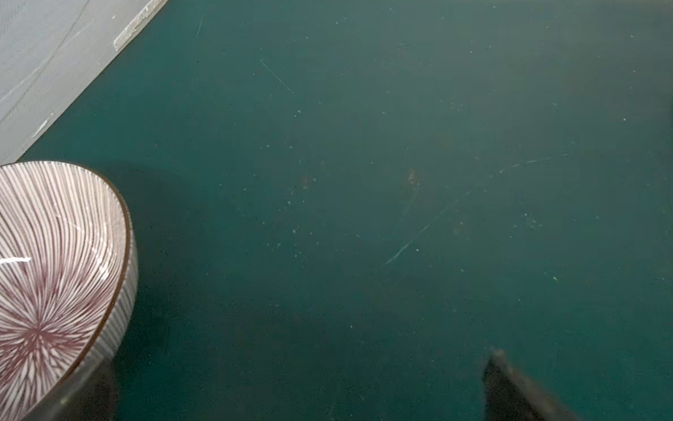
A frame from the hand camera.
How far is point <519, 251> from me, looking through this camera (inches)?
It's roughly 8.1 inches from the lens.
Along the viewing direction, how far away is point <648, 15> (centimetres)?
Approximately 33.9 centimetres.
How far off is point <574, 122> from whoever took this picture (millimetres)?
It's roughly 263 millimetres from the lens.
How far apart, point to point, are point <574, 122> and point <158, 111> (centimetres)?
Around 29.0 centimetres.
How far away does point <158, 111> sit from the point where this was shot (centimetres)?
It's roughly 26.8 centimetres from the lens.
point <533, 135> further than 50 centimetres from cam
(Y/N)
N
